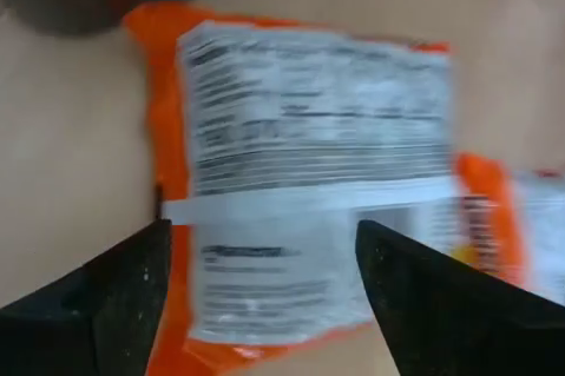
Input: how far do I still have to push forward to be even with the orange-white packet seen at <532, 209>
Output: Around 5 centimetres
Input: Need the left-right offset of the orange-white packet seen at <532, 209> wrt the fingertips.
Output: 12 centimetres right
